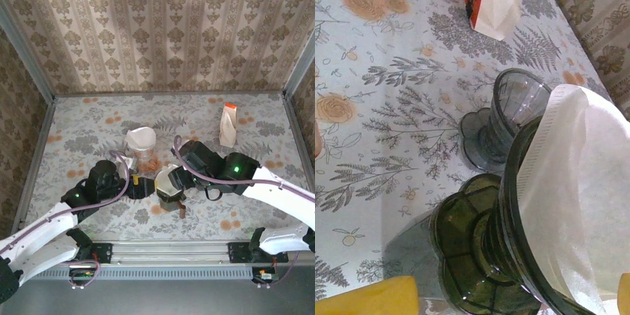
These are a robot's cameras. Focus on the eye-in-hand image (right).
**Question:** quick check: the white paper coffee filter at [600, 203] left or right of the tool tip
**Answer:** Right.

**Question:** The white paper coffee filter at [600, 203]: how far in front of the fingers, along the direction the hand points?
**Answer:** Around 7.6 centimeters.

